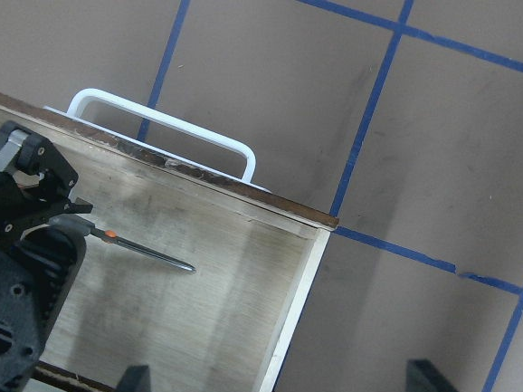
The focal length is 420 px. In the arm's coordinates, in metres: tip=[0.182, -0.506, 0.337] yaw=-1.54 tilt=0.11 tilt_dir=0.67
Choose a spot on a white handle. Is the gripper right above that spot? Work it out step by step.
White handle: pixel (86, 95)
Going straight down, the gripper lands at: (275, 280)
Gap right in the picture ≈ -0.158 m
Gap up in the picture ≈ 0.164 m
Picture right, in the arm's axes = (cos(yaw), sin(yaw)) = (cos(-1.54), sin(-1.54)) = (0.031, -1.000)
Picture up, in the arm's axes = (-sin(yaw), cos(yaw)) = (1.000, 0.031)
Move = gap right · picture right + gap up · picture up = -0.158 · (0.031, -1.000) + 0.164 · (1.000, 0.031) = (0.159, 0.163) m
Goal = tip + move = (0.182, -0.506) + (0.159, 0.163) = (0.341, -0.343) m
Length of the move = √(0.159² + 0.163²) = 0.228 m
Lined up (within 0.02 m)? 0.228 ≥ 0.02, so no
